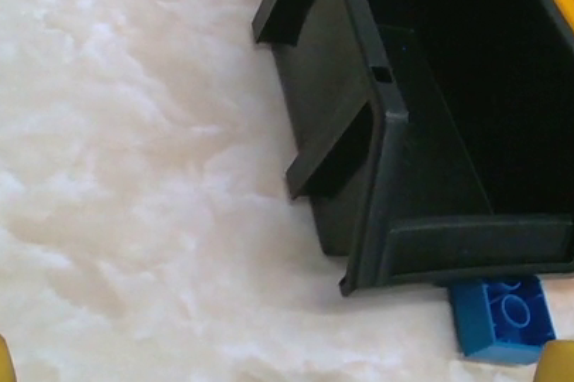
If you covered the right half of this photo with your hand, would most of the blue brick @ (502, 314) still be visible?
Options: no | yes
-> no
If the wrist turned the camera toward the blue brick @ (502, 314), would it be turning left or right?
Options: left | right
-> right
